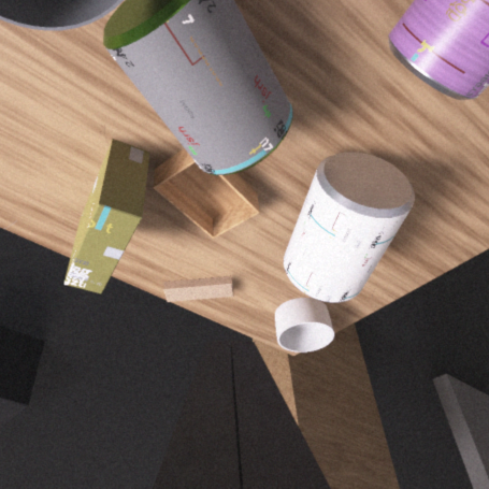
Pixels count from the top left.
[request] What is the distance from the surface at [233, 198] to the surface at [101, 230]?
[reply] 130 millimeters
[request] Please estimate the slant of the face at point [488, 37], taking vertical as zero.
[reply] 79 deg
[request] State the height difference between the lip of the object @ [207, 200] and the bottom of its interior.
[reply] 22 millimeters
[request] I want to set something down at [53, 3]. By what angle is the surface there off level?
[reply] 88 deg
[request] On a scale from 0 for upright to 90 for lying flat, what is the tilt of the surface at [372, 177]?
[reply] 0 deg
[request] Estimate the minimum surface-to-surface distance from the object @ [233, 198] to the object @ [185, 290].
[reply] 84 millimeters
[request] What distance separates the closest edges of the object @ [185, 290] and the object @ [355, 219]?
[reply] 74 millimeters
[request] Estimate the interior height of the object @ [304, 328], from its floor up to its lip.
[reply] 30 millimeters
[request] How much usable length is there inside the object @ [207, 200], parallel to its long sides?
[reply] 73 millimeters
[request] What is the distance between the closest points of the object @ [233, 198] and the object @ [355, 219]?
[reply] 33 millimeters
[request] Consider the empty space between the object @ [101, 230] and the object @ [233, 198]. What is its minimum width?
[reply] 10 millimeters
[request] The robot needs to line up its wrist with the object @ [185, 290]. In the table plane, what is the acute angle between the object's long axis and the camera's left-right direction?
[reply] 4 deg
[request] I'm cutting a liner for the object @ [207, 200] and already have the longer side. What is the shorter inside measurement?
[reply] 46 millimeters
